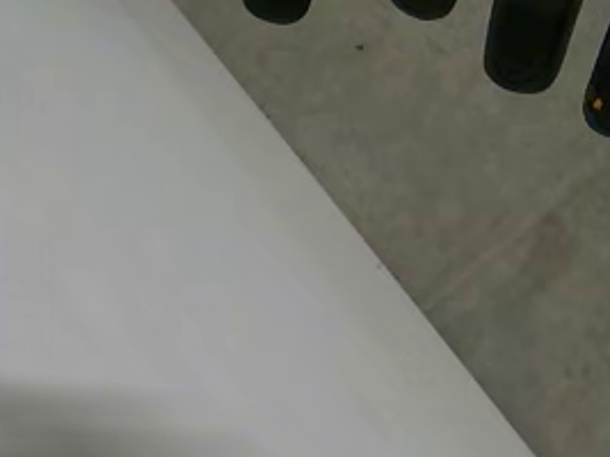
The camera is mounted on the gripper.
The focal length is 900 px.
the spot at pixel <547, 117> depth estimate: 27.3 inches
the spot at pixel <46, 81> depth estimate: 17.4 inches
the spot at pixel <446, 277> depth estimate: 27.8 inches
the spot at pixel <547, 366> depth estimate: 25.8 inches
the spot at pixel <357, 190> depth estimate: 29.9 inches
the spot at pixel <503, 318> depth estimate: 26.7 inches
